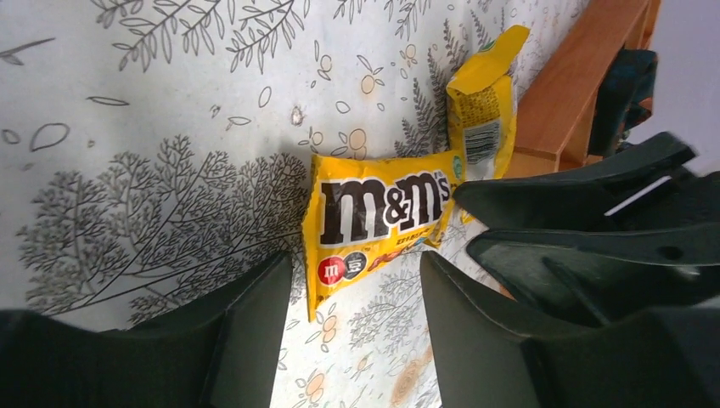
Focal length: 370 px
Question: Depth estimate for point (75, 144), please. In millimeters, please. Number only.
Answer: 88

Question: Report the depth value at point (76, 177). In millimeters, please. Number only.
Answer: 90

Question: Distance from point (621, 82) to point (621, 85) (millimeters)? Number only.
Answer: 2

Question: Camera-to-point (621, 85) range (millimeters)? Number only.
Answer: 298

